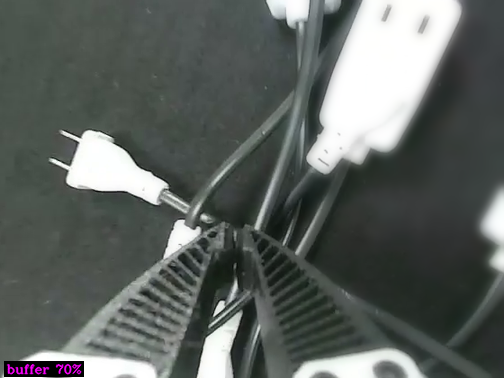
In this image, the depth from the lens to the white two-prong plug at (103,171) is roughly 0.169 m.
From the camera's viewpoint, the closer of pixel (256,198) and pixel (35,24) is pixel (256,198).
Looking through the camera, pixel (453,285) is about 0.140 m away.
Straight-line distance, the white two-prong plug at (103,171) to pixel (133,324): 0.094 m.
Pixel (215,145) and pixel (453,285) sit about 0.101 m from each other.
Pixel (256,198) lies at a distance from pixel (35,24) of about 0.132 m.
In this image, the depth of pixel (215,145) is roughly 0.165 m.
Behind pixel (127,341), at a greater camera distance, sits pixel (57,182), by 0.096 m.
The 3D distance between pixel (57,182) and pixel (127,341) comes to 0.118 m.
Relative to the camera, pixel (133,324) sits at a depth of 0.090 m.
